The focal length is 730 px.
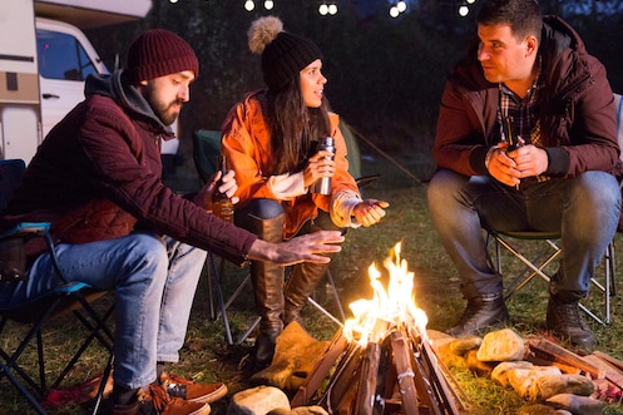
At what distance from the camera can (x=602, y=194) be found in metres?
3.02

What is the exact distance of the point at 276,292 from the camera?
120 inches

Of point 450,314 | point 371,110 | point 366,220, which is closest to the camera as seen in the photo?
point 366,220

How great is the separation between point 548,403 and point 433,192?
1.26 m

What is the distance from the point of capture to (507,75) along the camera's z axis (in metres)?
3.16

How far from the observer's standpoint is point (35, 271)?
229 centimetres

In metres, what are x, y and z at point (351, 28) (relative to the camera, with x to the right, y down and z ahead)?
(0.88, -3.95, 16.11)

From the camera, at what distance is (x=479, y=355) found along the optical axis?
2.81 m

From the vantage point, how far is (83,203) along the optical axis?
2.37 m

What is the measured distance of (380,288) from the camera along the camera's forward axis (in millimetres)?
2578

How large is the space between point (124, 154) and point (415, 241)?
3.51 m

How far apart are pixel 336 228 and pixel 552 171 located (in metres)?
0.94

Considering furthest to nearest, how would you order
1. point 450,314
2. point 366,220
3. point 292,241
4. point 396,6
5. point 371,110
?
point 371,110, point 396,6, point 450,314, point 366,220, point 292,241

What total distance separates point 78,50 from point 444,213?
568cm

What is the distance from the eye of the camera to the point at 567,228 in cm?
311

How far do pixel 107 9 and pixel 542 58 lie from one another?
591 cm

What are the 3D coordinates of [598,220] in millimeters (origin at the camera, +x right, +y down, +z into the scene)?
(1178, 51, 3017)

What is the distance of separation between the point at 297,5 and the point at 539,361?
14576 mm

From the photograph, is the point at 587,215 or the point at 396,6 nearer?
the point at 587,215

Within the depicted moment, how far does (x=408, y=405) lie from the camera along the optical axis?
7.53 ft

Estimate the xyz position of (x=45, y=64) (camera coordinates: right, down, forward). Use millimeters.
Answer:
(-2770, -1490, 7616)

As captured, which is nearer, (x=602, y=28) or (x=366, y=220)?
(x=366, y=220)

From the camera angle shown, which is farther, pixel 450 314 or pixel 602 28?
pixel 602 28
